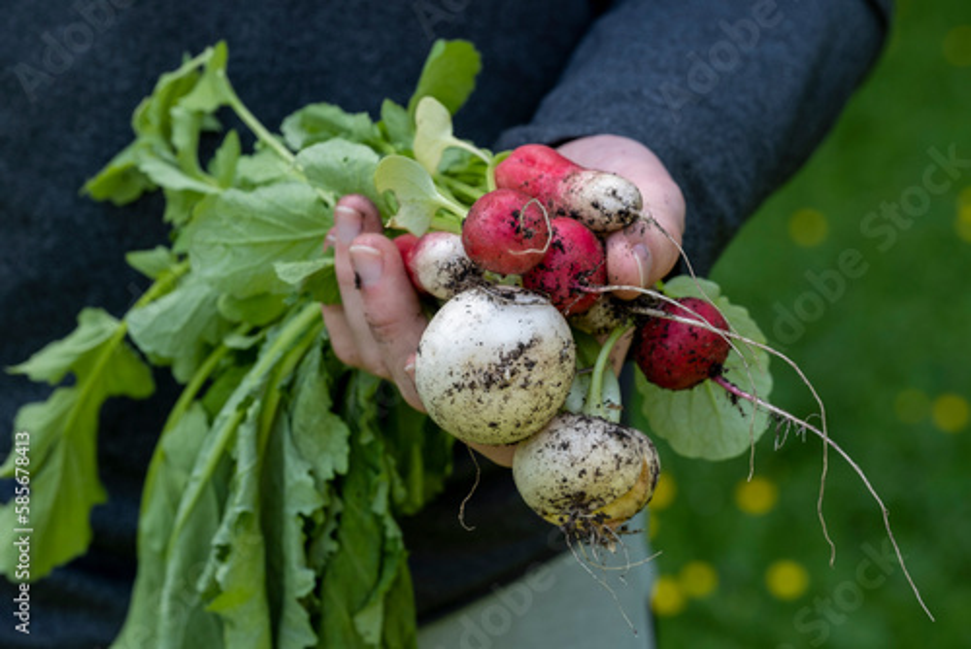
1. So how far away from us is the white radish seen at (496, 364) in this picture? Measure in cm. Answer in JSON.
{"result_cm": 48.1}
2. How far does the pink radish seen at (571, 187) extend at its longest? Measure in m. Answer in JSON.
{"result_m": 0.047}
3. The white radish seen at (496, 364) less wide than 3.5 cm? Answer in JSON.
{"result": false}
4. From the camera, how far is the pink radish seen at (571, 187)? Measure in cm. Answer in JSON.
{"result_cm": 51.3}
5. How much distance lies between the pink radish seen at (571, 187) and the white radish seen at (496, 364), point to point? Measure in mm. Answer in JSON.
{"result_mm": 70}
